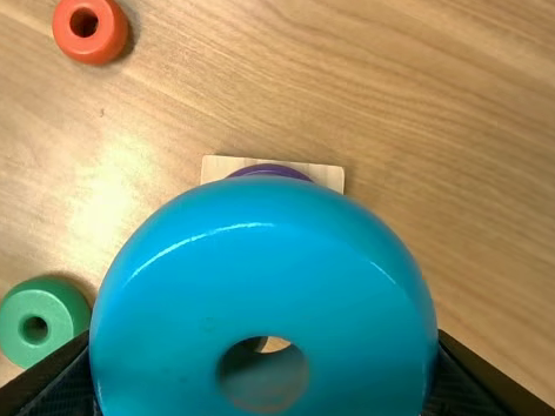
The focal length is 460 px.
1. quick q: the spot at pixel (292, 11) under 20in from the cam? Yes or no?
yes
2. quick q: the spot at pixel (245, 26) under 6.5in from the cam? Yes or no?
no
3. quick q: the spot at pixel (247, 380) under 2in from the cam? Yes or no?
no
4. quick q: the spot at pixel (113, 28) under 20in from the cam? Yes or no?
yes
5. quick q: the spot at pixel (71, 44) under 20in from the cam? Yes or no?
yes
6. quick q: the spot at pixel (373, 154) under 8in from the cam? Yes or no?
no
